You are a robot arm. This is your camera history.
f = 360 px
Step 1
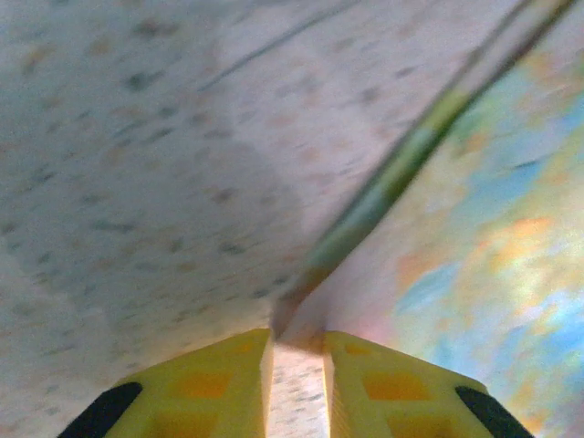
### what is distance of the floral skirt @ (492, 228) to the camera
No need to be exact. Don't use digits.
Eleven centimetres.

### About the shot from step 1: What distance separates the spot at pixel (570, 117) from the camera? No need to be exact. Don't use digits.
Ten centimetres.

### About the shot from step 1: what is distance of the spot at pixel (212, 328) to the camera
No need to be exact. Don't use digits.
Nine centimetres.

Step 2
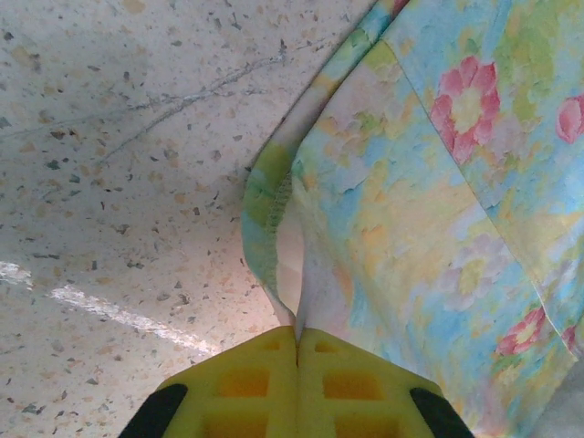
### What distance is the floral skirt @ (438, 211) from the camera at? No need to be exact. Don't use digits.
Seventeen centimetres.

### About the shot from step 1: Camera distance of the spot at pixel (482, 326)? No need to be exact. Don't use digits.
Fourteen centimetres.

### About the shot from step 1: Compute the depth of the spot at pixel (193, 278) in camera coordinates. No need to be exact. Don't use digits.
Eight centimetres.

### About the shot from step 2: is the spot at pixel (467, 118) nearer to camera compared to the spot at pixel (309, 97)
No.

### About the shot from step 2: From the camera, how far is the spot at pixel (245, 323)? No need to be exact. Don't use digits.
Fourteen centimetres.

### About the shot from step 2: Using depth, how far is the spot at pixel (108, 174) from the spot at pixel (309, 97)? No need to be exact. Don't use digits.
Seven centimetres.

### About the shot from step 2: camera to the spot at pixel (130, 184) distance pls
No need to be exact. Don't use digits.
Eleven centimetres.

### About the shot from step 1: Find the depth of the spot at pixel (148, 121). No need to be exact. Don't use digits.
Six centimetres.

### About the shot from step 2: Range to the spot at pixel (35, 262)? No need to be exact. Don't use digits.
Ten centimetres.

